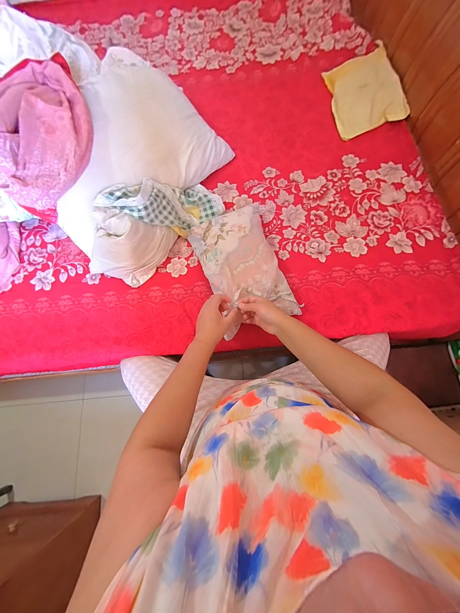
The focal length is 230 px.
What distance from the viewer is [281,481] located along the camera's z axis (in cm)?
23.4

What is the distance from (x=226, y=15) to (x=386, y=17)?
70.3 centimetres

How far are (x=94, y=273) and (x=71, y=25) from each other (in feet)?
4.28

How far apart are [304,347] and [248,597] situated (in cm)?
35.5

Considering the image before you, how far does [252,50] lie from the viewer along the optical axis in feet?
3.35

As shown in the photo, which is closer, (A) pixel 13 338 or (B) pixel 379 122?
(A) pixel 13 338

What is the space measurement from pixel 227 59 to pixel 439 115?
2.907 feet

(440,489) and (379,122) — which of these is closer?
(440,489)

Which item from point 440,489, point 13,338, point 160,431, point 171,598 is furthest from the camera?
point 13,338

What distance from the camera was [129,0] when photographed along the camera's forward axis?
110.4 centimetres

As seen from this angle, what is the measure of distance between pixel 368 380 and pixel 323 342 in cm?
10.1

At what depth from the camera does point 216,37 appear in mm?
1045

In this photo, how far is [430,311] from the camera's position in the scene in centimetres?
65.1

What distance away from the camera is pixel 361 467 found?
9.09 inches

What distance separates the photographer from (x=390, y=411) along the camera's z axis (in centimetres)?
32.6

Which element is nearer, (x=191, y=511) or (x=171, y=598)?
(x=171, y=598)

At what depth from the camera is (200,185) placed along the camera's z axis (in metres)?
0.81

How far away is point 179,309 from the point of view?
0.70 meters

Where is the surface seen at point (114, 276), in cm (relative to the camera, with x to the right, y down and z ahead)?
(-37.5, -9.8, 73.5)

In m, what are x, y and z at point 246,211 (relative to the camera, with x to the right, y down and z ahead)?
(0.051, -0.300, 0.716)

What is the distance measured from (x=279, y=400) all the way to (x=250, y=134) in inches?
37.92

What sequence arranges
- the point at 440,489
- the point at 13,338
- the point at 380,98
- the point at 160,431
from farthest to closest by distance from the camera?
the point at 380,98
the point at 13,338
the point at 160,431
the point at 440,489

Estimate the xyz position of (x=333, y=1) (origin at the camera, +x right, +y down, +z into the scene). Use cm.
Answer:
(47.1, -139.5, 103.7)
